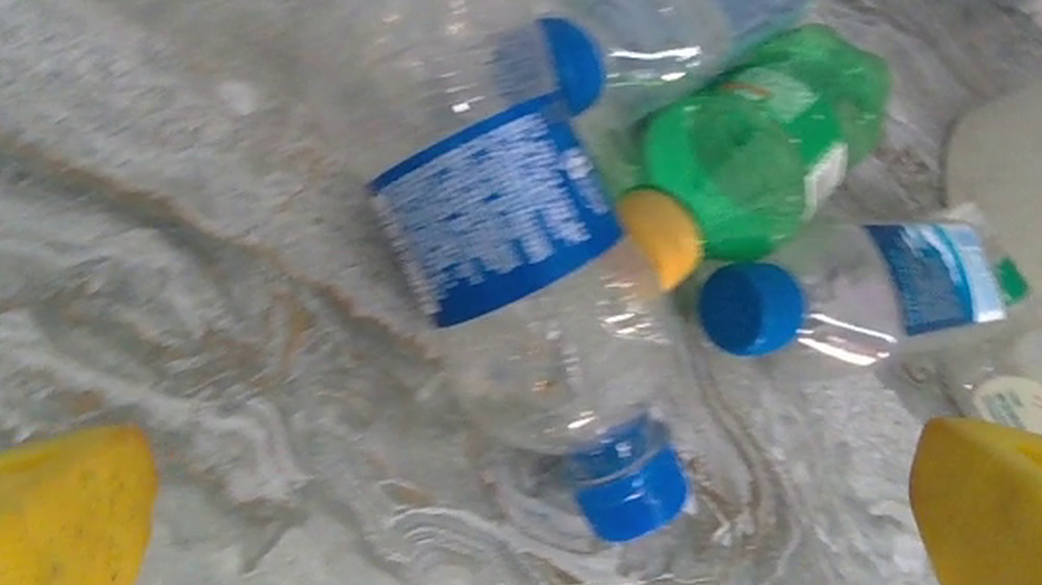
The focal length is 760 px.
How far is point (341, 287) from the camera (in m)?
0.204
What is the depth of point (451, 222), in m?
0.177
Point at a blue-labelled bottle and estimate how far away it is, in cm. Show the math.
Location: (553, 316)
Edge pixels: (418, 294), (611, 207)
Apparent size = sqrt((611 - 418)^2 + (294 - 207)^2) = 212 px
Real size: about 5.3 cm
Distance = focal length * real size / apparent size = 760 * 5.3 / 212 = 19.0 cm
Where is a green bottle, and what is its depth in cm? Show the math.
Location: (746, 156)
Edge pixels: (715, 82), (805, 221)
Apparent size = sqrt((805 - 715)^2 + (221 - 82)^2) = 166 px
Real size: about 5.5 cm
Distance = focal length * real size / apparent size = 760 * 5.5 / 166 = 25.2 cm
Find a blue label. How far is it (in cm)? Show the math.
Location: (497, 210)
Edge pixels: (402, 259), (589, 165)
Apparent size = sqrt((589 - 402)^2 + (259 - 165)^2) = 209 px
Real size: about 5.2 cm
Distance = focal length * real size / apparent size = 760 * 5.2 / 209 = 18.9 cm
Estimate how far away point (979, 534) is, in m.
0.080
